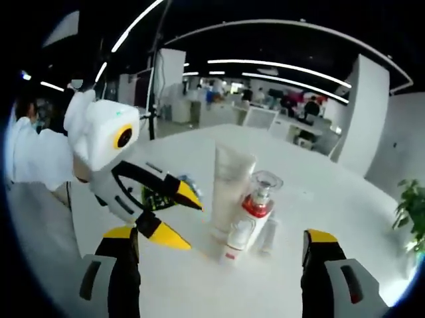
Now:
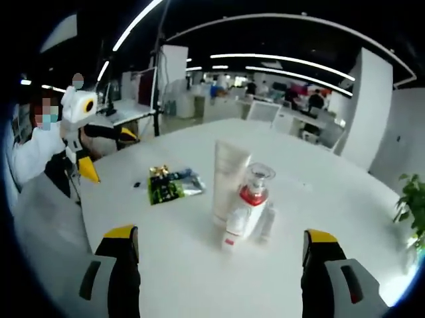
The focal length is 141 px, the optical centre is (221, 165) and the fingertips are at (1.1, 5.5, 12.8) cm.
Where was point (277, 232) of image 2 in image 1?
[279, 244]
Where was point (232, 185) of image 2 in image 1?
[233, 194]
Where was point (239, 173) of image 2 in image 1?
[242, 182]
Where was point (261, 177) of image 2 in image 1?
[267, 187]
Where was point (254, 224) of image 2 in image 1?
[256, 236]
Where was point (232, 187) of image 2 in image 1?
[234, 197]
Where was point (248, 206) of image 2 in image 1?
[252, 218]
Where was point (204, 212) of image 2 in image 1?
[201, 222]
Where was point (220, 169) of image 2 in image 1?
[221, 177]
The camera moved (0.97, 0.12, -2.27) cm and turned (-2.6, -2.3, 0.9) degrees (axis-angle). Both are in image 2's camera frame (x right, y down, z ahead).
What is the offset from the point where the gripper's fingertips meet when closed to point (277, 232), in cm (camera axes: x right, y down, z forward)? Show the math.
In image 1: (279, 244)
Lens distortion: too large to triangulate
Depth by eye ≈ 27.9 cm
Right of the camera ≈ 12.8 cm
Down from the camera ≈ 15.2 cm
From the fingertips = (right, down, depth) − fingertips = (12.8, 15.2, 27.9) − (1.1, 5.5, 12.8) = (11.7, 9.7, 15.1) cm
Is that point where the fingertips would close? no
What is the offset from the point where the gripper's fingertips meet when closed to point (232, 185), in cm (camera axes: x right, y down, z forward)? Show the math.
In image 1: (233, 194)
Lens distortion: small
With the camera's turn undone = (233, 194) rotated by (2.6, 2.3, -0.9) degrees = (239, 187)
Disparity in x = 239 − 232 = 7 px, too small to triangulate
Depth by eye ≈ 22.2 cm
Right of the camera = (x − centre x) × depth / focal length = (232 − 221) × 22.2 / 141 = 1.7 cm
Down from the camera = (y − centre y) × depth / focal length = (185 − 165) × 22.2 / 141 = 3.1 cm
From the fingertips = (right, down, depth) − fingertips = (1.7, 3.1, 22.2) − (1.1, 5.5, 12.8) = (0.6, -2.4, 9.4) cm
Is that point where the fingertips would close? no
